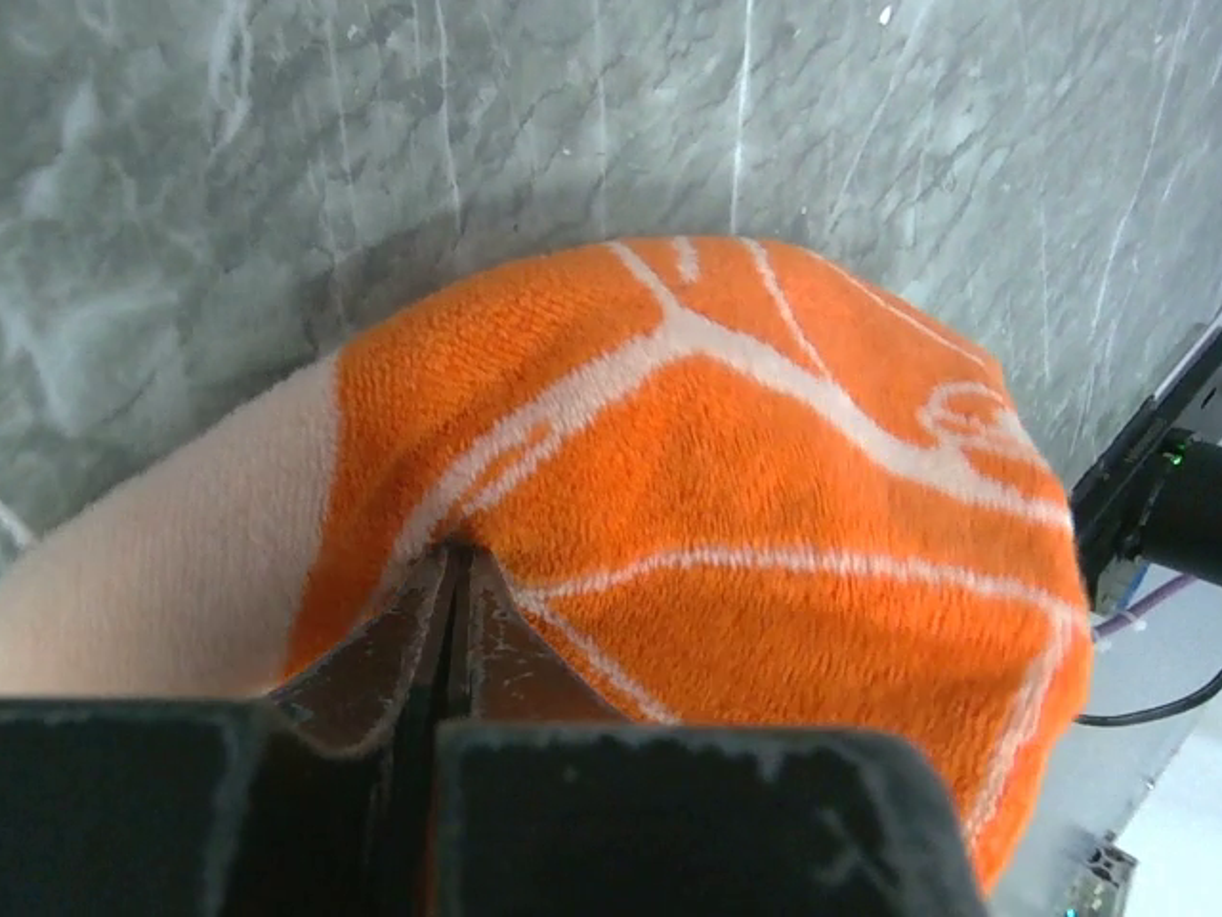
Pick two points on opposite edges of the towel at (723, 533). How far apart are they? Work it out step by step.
True span ≈ 15.3 cm
Endpoints: (205, 434), (1084, 603)
Span in pixels = √((1084 − 205)² + (603 − 434)²) = 895 px
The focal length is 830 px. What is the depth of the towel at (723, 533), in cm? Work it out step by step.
Distance = focal length × true span ÷ span in pixels = 830 × 15.3 ÷ 895 = 14.2 cm
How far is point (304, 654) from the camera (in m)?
0.128
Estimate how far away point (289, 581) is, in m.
0.126
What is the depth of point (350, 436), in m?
0.127
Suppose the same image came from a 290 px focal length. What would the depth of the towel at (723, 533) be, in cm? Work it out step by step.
Distance = focal length × true span ÷ span in pixels = 290 × 15.3 ÷ 895 = 5.0 cm
